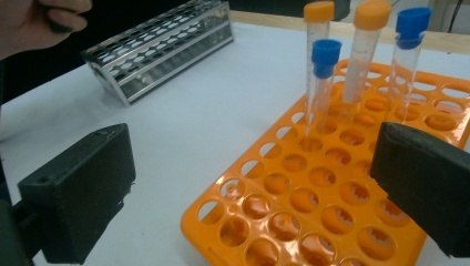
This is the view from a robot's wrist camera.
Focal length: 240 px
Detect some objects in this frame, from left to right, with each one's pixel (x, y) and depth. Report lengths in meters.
- metal test tube rack: [128, 64]; 0.351 m
- test tube with orange cap: [317, 16]; 0.171 m
- test tube with blue cap: [325, 55]; 0.137 m
- test tube with orange cap: [370, 17]; 0.152 m
- test tube with blue cap: [411, 24]; 0.137 m

